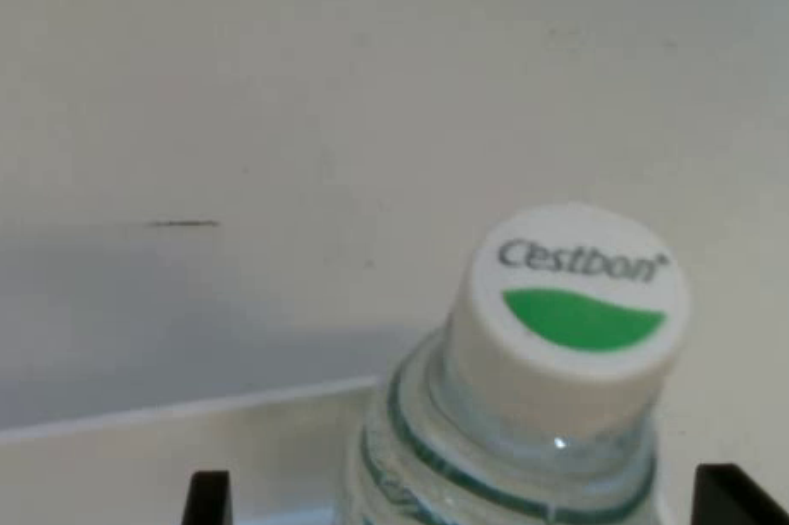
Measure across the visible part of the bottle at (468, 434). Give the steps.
Actual size ≈ 5.1 cm
Edges: (364, 416), (656, 467)
Apparent size = √((656 - 364)² + (467 - 416)²) = 296 px
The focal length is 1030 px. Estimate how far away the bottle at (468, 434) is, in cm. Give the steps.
Depth = focal length · actual size / apparent size = 1030 · 5.1 / 296 = 17.7 cm
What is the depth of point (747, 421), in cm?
34.9
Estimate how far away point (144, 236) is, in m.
0.395
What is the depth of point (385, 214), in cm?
39.9
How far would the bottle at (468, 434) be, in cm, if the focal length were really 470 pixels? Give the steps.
Depth = focal length · actual size / apparent size = 470 · 5.1 / 296 = 8.1 cm
